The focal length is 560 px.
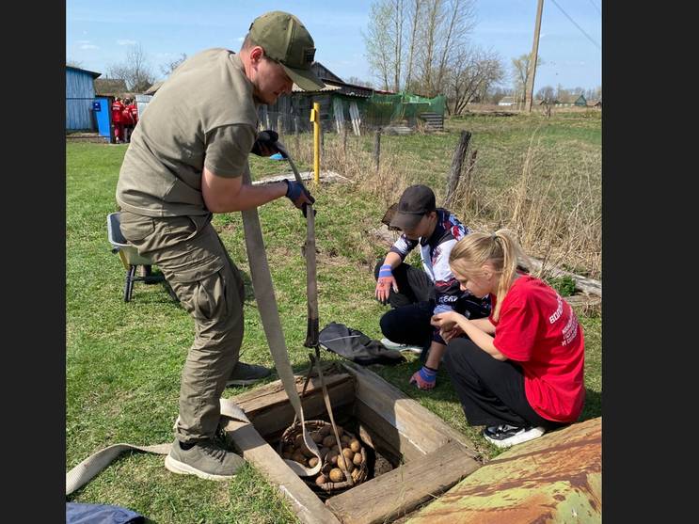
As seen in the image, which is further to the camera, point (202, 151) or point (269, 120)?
point (269, 120)

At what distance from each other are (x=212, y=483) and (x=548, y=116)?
29.4 m

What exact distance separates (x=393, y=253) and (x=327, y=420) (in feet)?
3.93

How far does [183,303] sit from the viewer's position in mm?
2421

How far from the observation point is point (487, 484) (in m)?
1.95

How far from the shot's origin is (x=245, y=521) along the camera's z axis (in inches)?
92.3

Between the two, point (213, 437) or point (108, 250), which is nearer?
point (213, 437)

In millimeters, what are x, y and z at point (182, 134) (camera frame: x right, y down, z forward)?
(-623, -475, 2105)

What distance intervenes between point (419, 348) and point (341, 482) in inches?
53.0

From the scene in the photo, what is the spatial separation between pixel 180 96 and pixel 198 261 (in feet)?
2.16

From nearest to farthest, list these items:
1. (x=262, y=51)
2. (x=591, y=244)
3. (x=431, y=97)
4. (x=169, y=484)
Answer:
(x=262, y=51) < (x=169, y=484) < (x=591, y=244) < (x=431, y=97)

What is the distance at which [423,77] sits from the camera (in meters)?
43.2

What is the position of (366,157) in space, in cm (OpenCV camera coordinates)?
(30, -188, 1013)

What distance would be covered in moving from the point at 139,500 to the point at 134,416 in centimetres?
71

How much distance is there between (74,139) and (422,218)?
19863 mm

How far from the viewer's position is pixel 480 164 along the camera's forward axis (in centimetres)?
1060

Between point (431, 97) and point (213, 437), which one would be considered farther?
point (431, 97)

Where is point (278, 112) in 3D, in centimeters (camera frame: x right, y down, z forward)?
(-292, -618, 2325)

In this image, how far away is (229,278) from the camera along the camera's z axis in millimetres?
2421

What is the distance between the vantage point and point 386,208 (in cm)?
801

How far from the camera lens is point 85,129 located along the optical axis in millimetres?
24756

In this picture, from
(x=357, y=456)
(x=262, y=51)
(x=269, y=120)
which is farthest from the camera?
(x=269, y=120)

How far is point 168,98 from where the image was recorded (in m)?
2.11
